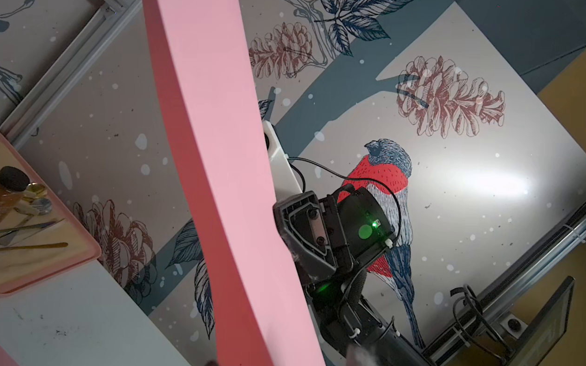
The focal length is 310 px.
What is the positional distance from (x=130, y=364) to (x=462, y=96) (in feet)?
2.756

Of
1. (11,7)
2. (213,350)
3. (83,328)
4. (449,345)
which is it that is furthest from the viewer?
(213,350)

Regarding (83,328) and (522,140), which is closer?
(83,328)

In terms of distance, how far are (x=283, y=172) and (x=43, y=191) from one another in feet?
2.183

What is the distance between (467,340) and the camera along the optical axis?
0.680 metres

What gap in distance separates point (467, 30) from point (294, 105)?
1.311 feet

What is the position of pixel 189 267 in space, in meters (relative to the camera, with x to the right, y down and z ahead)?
(-0.248, 0.191, 0.738)

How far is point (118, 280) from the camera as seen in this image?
0.745 meters

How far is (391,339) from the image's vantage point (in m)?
0.331

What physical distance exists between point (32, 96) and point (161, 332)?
59.3cm

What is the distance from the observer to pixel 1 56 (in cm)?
62.5

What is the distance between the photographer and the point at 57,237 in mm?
624

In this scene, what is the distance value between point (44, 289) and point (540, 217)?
0.998 meters

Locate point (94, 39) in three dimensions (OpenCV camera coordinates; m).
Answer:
(-0.445, -0.300, 0.700)

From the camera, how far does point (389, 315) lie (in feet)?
2.394

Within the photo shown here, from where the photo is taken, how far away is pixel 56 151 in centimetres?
73.8

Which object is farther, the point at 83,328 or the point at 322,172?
the point at 322,172

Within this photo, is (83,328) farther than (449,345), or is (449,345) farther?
(449,345)

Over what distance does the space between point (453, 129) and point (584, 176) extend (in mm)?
295

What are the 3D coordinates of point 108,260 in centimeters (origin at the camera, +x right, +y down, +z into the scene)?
(-44.7, 17.7, 74.4)

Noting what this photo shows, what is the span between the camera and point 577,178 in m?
0.699

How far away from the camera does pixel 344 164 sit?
2.357ft

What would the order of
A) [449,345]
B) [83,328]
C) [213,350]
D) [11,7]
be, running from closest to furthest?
1. [83,328]
2. [11,7]
3. [449,345]
4. [213,350]
